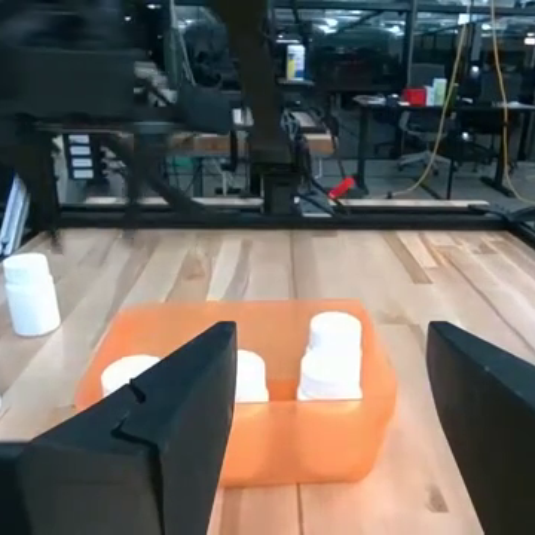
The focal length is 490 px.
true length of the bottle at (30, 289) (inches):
3.1
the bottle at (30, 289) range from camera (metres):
0.440
